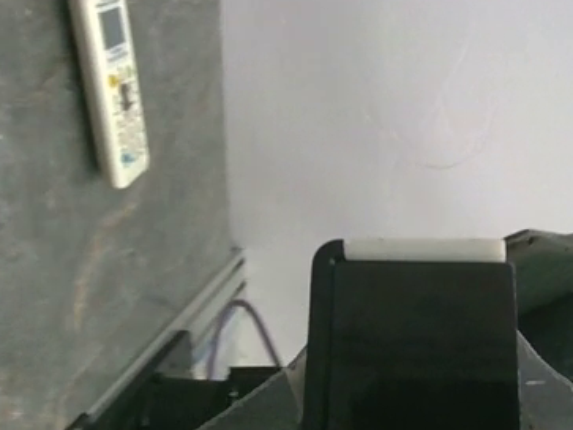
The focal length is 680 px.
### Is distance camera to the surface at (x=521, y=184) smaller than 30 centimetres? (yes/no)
no

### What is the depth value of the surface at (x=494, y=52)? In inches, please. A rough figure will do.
I'd estimate 29 inches.

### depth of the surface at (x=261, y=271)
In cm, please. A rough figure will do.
The depth is 87 centimetres.

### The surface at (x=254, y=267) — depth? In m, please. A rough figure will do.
Depth: 0.87 metres.

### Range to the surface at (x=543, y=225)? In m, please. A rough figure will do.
0.77 metres.

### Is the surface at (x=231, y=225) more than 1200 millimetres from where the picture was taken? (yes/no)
no

